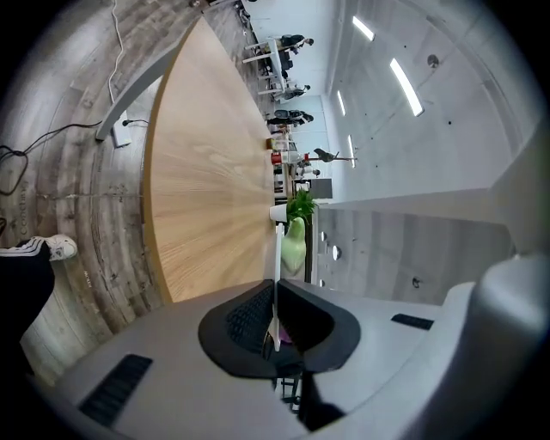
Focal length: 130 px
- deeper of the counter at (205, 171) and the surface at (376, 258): the surface at (376, 258)
